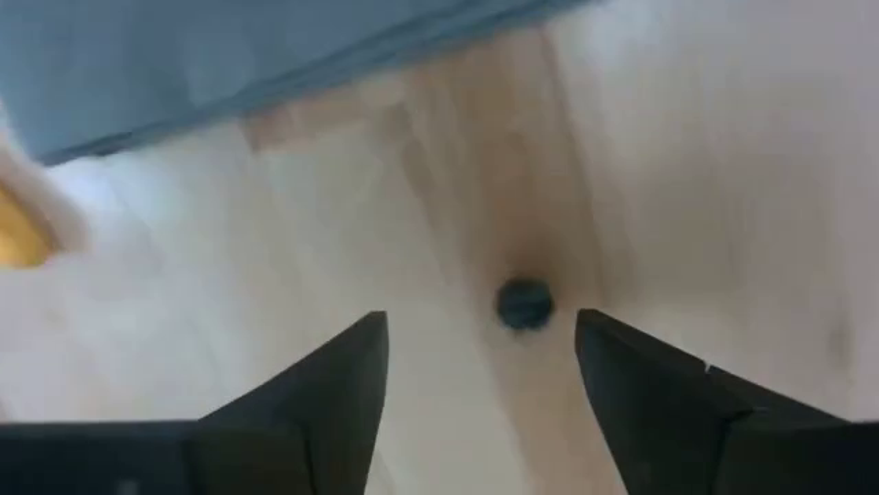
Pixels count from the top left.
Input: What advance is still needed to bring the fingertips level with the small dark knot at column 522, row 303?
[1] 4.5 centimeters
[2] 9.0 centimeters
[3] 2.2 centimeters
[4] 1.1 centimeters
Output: [4]
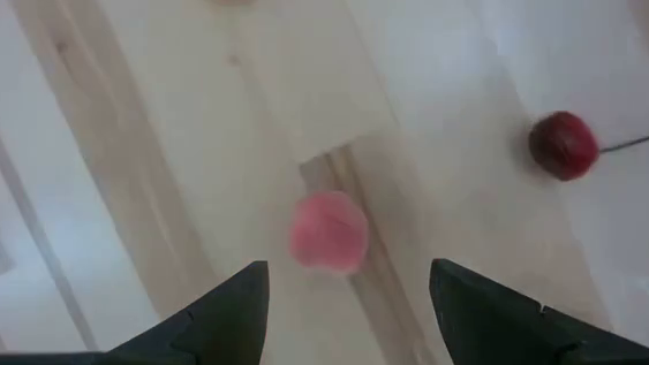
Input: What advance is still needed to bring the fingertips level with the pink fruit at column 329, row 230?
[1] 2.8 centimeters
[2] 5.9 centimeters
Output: [1]
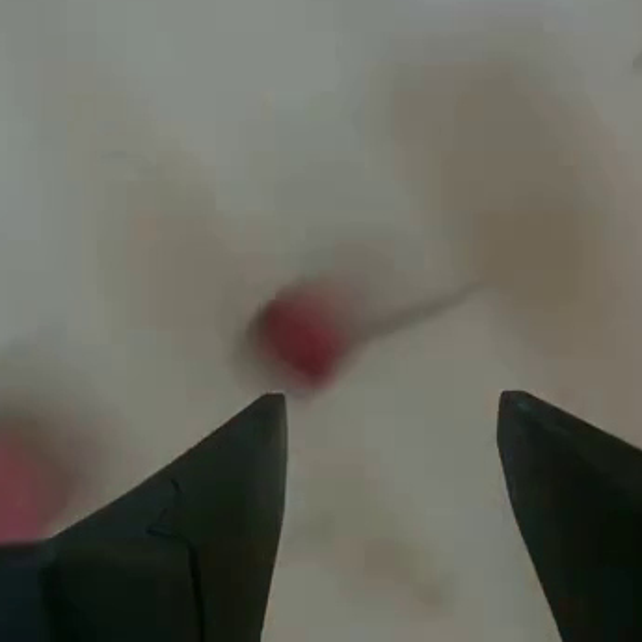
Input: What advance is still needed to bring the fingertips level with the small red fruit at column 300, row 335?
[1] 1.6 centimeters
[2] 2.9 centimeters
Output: [2]
